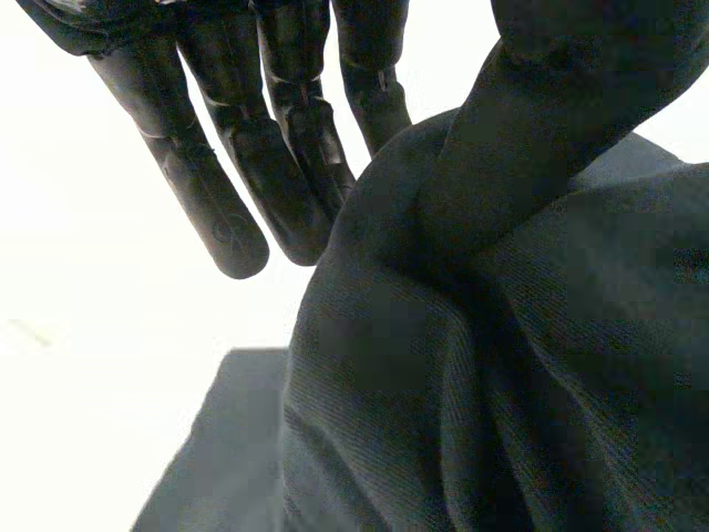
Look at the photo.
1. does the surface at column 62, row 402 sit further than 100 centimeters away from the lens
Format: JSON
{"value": false}
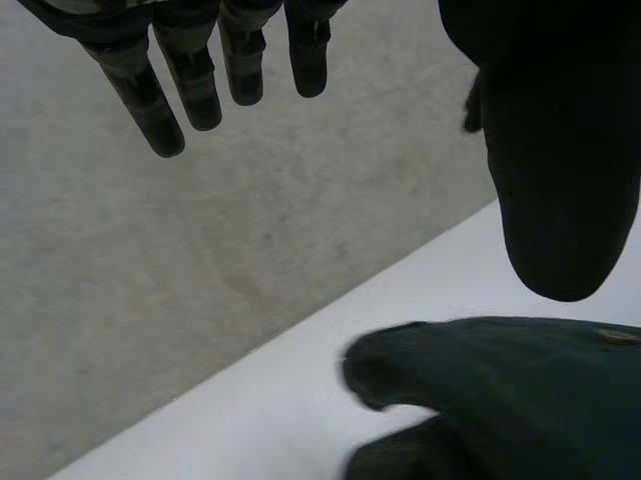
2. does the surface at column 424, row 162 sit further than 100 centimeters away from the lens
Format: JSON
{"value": false}
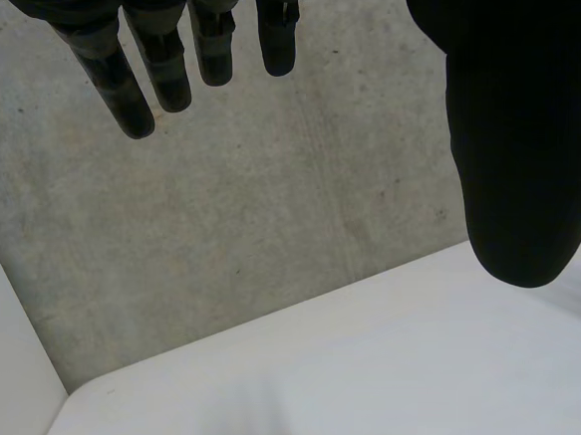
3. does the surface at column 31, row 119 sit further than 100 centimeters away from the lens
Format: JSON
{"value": false}
